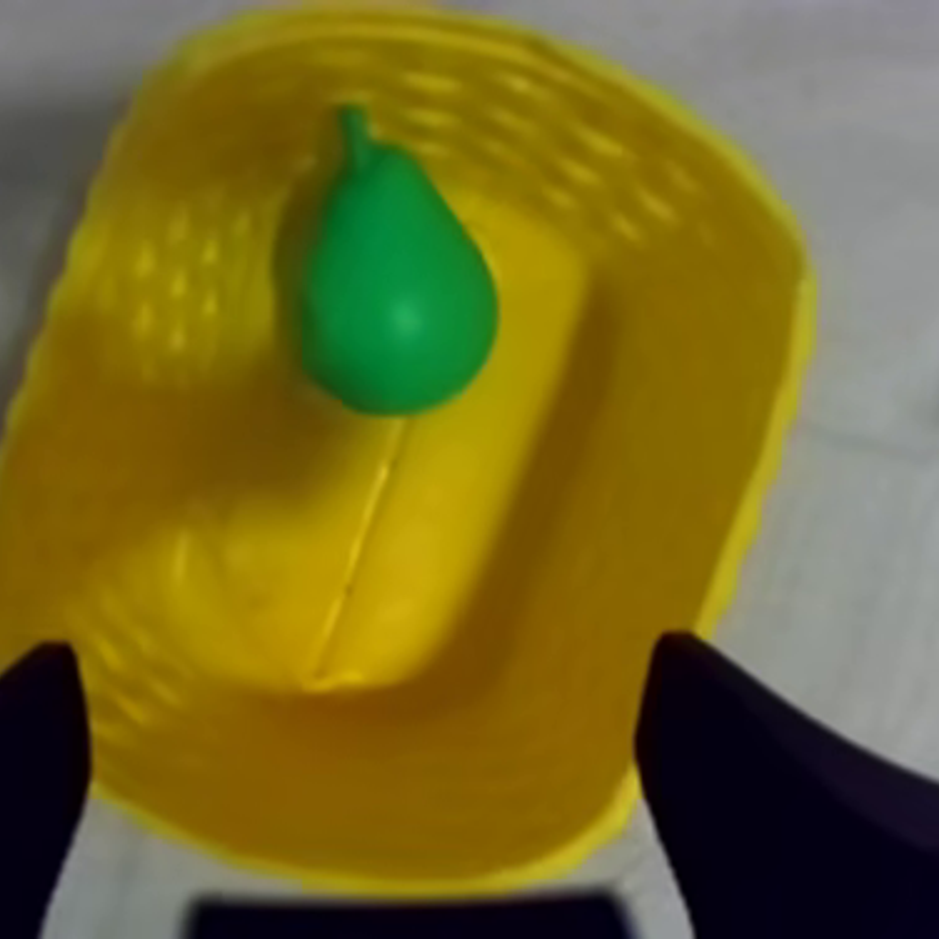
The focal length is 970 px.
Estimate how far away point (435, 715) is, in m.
0.34
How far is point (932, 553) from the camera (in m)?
0.34
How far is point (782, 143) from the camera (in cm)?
33.8
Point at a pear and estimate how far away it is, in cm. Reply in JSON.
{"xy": [393, 283], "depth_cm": 26.2}
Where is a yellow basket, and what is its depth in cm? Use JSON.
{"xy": [678, 500], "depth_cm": 26.4}
